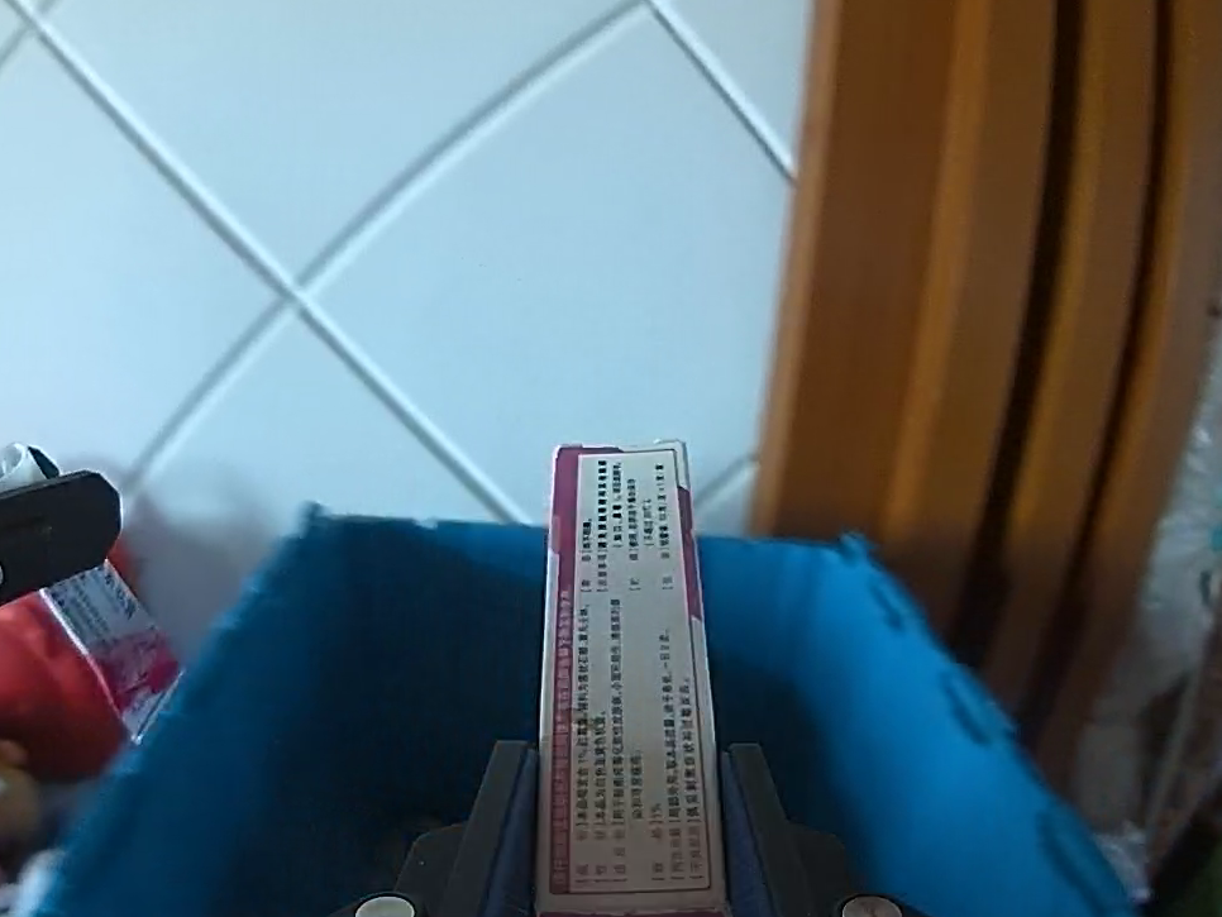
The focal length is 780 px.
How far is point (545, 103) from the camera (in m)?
0.586
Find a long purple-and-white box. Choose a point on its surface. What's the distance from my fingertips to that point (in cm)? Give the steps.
Where the fingertips would meet: at (635, 777), depth ≈ 12.9 cm
Long purple-and-white box: at (624, 697), depth ≈ 12.0 cm
Ahead = object depth − fingertip depth = 12.0 − 12.9 = -0.9 cm
Right of the fingertips ≈ -0.2 cm
Down from the fingertips ≈ -1.5 cm
Total distance = √(ahead² + right² + down²) = √((-0.9)² + (-0.2)² + (-1.5)²) = 1.8 cm
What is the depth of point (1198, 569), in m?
0.746
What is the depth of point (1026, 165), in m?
0.536
